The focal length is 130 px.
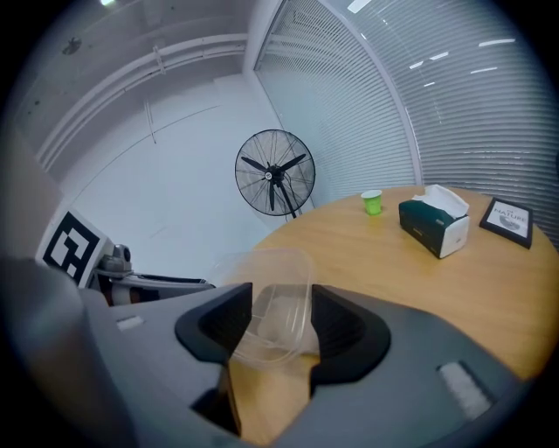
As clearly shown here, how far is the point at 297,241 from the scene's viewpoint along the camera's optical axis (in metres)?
0.496

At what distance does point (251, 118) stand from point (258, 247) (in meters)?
1.536

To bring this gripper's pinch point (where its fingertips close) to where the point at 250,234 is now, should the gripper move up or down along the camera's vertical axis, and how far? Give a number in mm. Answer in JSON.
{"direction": "down", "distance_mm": 88}

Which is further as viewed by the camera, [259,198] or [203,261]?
[203,261]

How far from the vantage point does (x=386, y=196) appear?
1.643ft

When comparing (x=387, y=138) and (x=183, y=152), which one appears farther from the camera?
(x=183, y=152)

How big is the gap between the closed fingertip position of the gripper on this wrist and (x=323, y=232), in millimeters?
400

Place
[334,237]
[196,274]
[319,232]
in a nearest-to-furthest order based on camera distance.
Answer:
[334,237]
[319,232]
[196,274]

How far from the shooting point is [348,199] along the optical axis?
0.659 m

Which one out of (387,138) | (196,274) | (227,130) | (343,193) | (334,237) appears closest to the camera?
(334,237)

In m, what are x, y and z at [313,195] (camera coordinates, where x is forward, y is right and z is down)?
(1.423, 0.348, -0.295)

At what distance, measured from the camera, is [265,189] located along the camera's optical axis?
120.5 cm

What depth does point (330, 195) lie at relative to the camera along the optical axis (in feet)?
3.894

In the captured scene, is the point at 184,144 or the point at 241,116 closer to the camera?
the point at 184,144

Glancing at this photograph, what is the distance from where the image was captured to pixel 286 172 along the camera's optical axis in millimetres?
1172

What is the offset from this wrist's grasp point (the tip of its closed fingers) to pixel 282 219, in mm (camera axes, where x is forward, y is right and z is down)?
(1545, 19, -91)

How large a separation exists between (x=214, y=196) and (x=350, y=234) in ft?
4.549

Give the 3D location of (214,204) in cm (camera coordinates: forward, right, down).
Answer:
(135.5, -73.8, -19.7)

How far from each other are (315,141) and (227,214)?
1158 mm

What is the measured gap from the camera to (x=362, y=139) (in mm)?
666

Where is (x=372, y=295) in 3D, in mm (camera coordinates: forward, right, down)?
(191, 162, 130)

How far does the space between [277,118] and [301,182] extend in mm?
826

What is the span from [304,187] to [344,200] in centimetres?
47.8

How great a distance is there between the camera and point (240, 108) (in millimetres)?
1244

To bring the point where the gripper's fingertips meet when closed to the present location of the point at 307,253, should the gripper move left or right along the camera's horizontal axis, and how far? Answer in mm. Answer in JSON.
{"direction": "right", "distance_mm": 85}

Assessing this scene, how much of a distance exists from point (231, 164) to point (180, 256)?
121.6 cm

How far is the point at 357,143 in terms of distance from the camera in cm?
70.5
